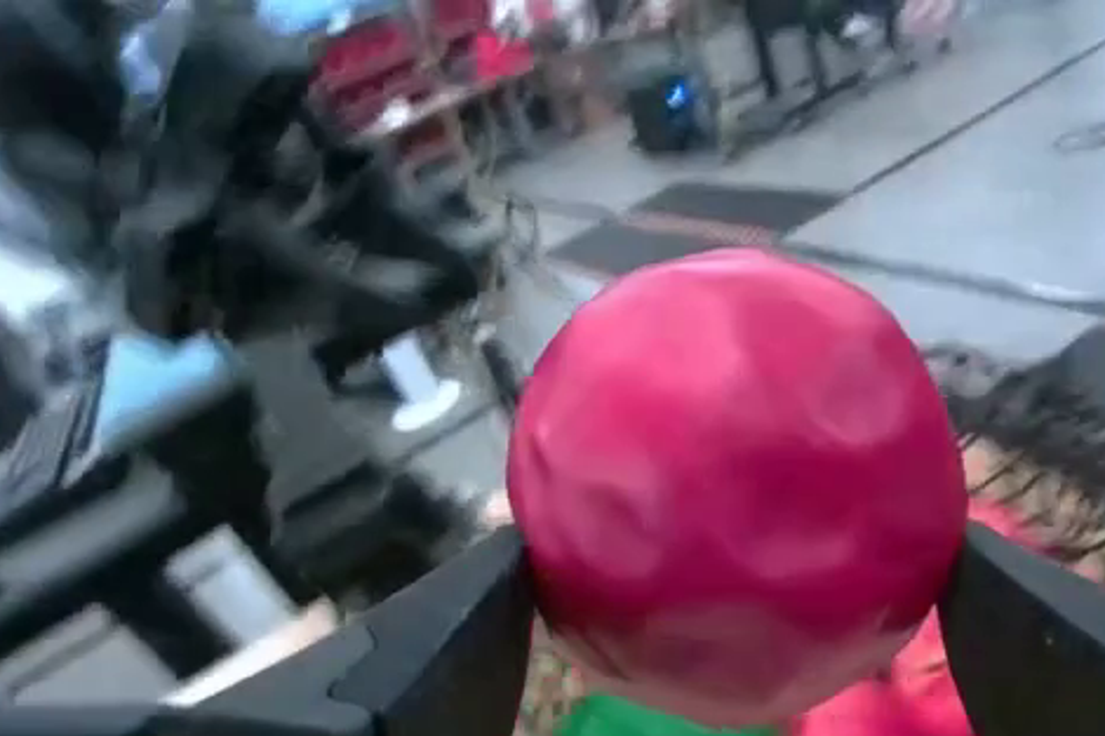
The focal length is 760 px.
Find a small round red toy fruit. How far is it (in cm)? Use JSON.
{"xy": [737, 483], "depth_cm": 8.6}
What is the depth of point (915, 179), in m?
3.372
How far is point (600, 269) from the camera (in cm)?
368.9
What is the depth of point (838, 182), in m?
3.650
